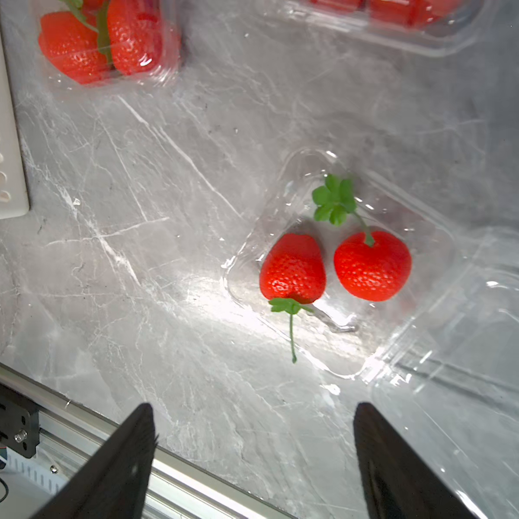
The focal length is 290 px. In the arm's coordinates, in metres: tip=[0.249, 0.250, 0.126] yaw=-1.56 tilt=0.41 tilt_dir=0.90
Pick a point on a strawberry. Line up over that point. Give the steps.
Strawberry: pixel (293, 276)
Going straight down, the gripper lands at: (303, 312)
Offset right in the image ≈ -0.006 m
Offset up in the image ≈ 0.023 m
Image right, in the arm's axes = (cos(yaw), sin(yaw)) = (cos(-1.56), sin(-1.56)) = (0.011, -1.000)
Image up, in the arm's axes = (-sin(yaw), cos(yaw)) = (1.000, 0.011)
Move = offset right × image right + offset up × image up = -0.006 × (0.011, -1.000) + 0.023 × (1.000, 0.011) = (0.023, 0.006) m
New position = tip + move = (0.249, 0.250) + (0.023, 0.006) = (0.272, 0.256) m
Distance to move = √(0.023² + 0.006²) = 0.024 m
Lined up already (within 0.02 m)? 0.024 ≥ 0.02, so no
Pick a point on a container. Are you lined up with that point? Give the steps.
Container: pixel (106, 69)
Going straight down, the gripper lands at: (303, 312)
Offset right in the image ≈ -0.125 m
Offset up in the image ≈ 0.133 m
Image right, in the arm's axes = (cos(yaw), sin(yaw)) = (cos(-1.56), sin(-1.56)) = (0.011, -1.000)
Image up, in the arm's axes = (-sin(yaw), cos(yaw)) = (1.000, 0.011)
Move = offset right × image right + offset up × image up = -0.125 × (0.011, -1.000) + 0.133 × (1.000, 0.011) = (0.132, 0.126) m
New position = tip + move = (0.249, 0.250) + (0.132, 0.126) = (0.381, 0.376) m
Distance to move = √(0.132² + 0.126²) = 0.182 m
Lined up (within 0.02 m)? 0.182 ≥ 0.02, so no
